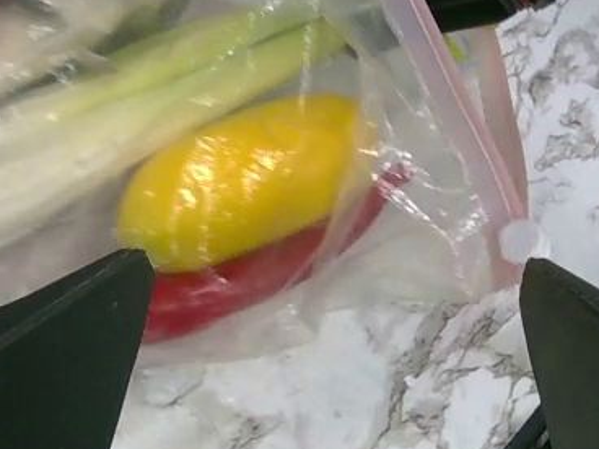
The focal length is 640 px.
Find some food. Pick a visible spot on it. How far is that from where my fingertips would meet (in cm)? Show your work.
Where the fingertips would meet: pixel (328, 275), depth ≈ 14.9 cm
Food: pixel (262, 171), depth ≈ 23.1 cm
Forward = object depth − fingertip depth = 23.1 − 14.9 = 8.2 cm
Right of the fingertips ≈ -2.7 cm
Down from the fingertips ≈ -2.7 cm
Straight-line distance = √(forward² + right² + down²) = √(8.2² + (-2.7)² + (-2.7)²) = 9.0 cm
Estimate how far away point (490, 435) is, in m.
0.37
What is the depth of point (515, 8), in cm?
27.6
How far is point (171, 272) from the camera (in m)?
0.23
